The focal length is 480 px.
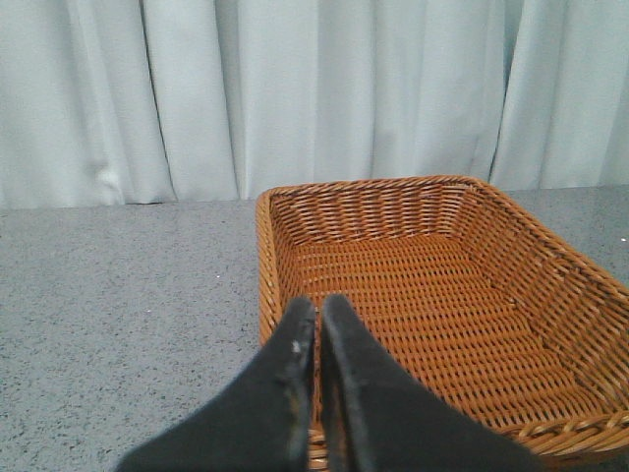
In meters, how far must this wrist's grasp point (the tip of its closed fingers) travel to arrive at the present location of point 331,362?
0.03

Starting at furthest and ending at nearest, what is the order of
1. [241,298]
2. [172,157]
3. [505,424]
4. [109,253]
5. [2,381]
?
1. [172,157]
2. [109,253]
3. [241,298]
4. [2,381]
5. [505,424]

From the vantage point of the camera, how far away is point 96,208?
61.6cm

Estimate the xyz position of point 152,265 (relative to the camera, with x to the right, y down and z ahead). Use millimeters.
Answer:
(-162, 50, 486)

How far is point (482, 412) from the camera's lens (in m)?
0.30

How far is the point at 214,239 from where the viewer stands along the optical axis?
0.54 m

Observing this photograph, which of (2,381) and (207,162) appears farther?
(207,162)

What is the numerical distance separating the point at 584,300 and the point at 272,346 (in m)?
0.32

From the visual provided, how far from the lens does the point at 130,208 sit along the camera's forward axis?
24.25 inches

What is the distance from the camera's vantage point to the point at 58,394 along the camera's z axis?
1.085 ft

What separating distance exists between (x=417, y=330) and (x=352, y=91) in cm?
33.3

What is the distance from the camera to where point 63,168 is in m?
0.60

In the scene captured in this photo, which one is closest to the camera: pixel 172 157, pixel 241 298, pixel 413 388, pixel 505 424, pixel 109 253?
pixel 413 388

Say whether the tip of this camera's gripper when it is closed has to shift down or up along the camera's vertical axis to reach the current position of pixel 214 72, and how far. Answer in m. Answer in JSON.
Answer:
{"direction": "up", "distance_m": 0.199}

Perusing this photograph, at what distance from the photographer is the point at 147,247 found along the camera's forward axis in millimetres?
523

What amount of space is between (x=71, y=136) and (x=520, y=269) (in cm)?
51.5

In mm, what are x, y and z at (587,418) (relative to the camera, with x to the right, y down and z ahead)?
(125, 93, 225)

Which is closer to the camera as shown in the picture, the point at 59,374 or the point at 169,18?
the point at 59,374

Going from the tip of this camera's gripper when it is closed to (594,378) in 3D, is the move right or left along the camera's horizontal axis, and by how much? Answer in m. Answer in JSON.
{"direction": "right", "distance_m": 0.179}

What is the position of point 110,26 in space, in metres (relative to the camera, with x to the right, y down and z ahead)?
(-0.219, -0.204, 0.524)

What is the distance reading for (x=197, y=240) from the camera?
53.6 centimetres

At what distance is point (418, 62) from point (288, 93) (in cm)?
16.3

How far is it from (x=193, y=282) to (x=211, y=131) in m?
0.21

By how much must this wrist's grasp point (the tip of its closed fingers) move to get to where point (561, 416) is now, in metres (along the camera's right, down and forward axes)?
(0.150, 0.088, 0.180)

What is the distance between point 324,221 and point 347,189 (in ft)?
0.13

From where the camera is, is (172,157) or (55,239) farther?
(172,157)

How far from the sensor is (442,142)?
2.036 ft
